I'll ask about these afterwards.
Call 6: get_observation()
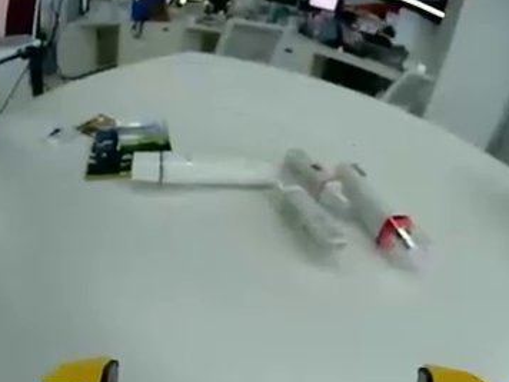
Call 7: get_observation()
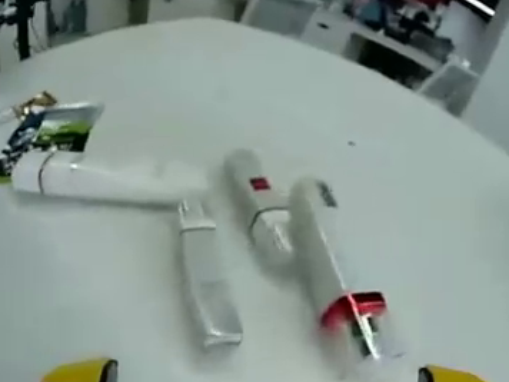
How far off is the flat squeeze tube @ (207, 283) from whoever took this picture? 174 millimeters
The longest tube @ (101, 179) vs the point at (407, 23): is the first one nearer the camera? Yes
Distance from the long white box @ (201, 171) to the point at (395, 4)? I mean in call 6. 5806 millimeters
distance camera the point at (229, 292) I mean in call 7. 174 millimeters
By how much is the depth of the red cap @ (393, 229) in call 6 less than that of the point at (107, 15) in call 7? 2684 millimeters
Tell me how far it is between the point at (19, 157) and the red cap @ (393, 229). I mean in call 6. 512 millimeters
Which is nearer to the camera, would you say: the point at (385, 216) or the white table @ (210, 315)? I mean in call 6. The white table @ (210, 315)
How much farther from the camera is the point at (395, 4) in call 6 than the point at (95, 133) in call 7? 3967 millimeters
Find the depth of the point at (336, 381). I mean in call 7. 165 millimeters
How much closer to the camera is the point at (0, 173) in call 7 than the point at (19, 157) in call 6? 111 millimeters
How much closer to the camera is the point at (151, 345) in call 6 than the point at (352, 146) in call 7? 224 millimeters
